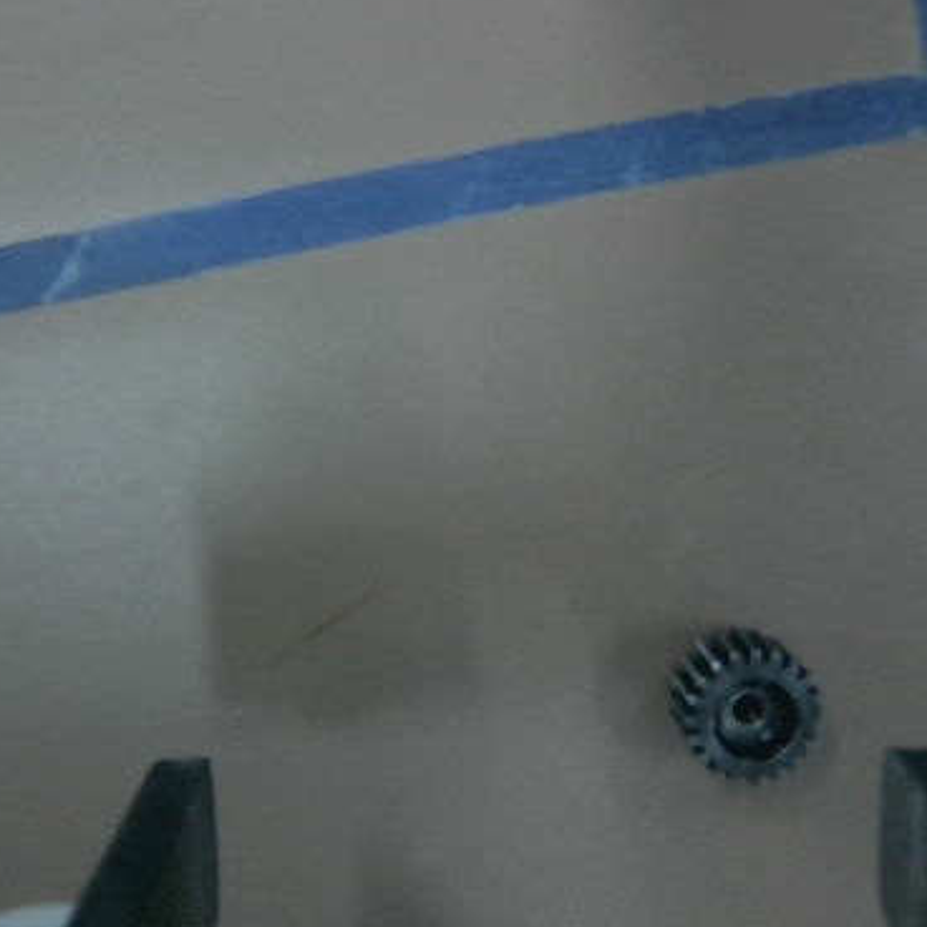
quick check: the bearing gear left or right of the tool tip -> right
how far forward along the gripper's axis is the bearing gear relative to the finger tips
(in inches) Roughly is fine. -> 1 inch
